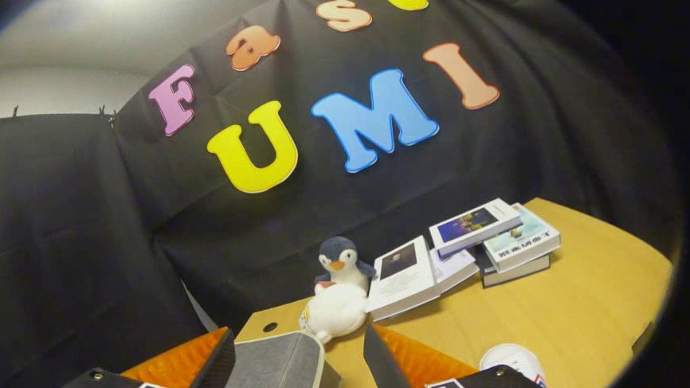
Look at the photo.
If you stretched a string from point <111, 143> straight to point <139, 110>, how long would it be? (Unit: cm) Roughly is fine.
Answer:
~25 cm
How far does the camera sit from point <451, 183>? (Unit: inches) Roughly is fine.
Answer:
~33 in
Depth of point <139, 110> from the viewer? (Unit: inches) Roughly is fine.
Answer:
~38 in
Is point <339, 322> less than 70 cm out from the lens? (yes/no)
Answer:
yes
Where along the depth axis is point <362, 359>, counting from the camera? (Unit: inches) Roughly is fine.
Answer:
~17 in
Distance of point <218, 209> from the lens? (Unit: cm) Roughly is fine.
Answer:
~96 cm
